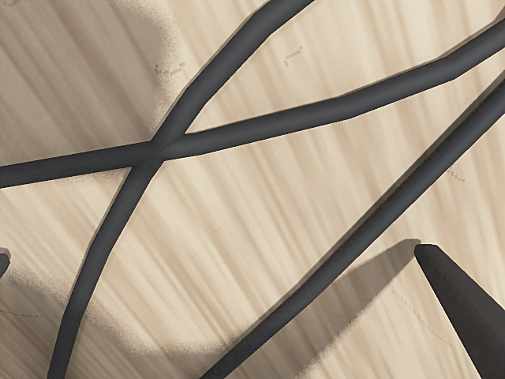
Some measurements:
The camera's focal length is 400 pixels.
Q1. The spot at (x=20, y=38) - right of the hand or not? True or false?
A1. False.

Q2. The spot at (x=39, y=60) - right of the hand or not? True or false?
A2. False.

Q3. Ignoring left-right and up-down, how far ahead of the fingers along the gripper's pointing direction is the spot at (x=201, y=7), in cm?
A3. 0.5

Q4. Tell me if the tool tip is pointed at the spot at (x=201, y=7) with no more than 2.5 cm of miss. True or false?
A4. False.

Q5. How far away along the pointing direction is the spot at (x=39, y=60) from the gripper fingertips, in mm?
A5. 5

